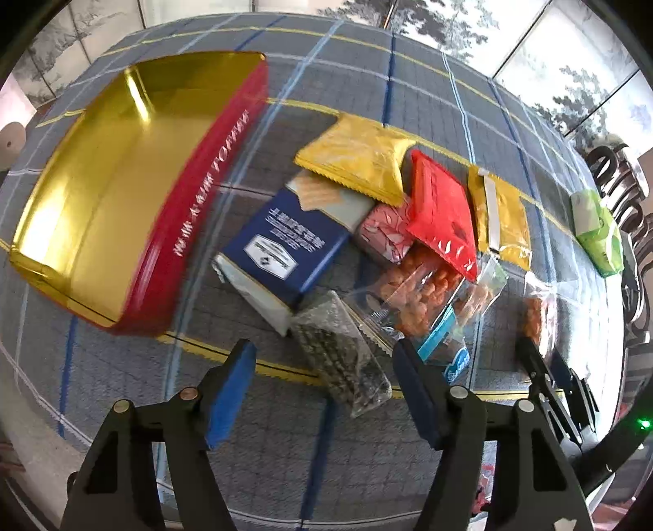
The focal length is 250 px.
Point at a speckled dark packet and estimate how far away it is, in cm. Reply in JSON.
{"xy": [325, 331], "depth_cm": 11.6}
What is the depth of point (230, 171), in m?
0.167
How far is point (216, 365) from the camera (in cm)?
13.5
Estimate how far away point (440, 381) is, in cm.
8.0
